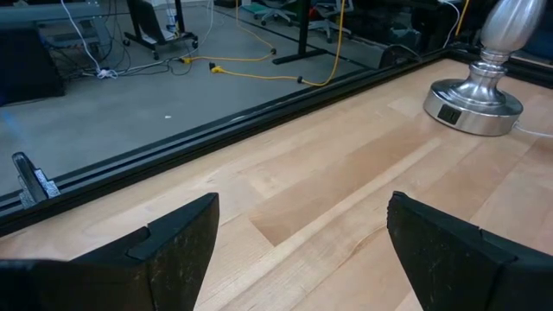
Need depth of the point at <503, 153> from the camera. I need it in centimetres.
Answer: approx. 37.2 centimetres
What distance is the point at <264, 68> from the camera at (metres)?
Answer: approx. 2.639 metres
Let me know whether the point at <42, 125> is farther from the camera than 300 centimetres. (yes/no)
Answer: no
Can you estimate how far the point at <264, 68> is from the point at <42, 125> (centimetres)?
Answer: approx. 174.6 centimetres
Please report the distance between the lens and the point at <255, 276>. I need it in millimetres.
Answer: approx. 223 millimetres
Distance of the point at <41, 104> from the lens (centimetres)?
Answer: approx. 193.0 centimetres
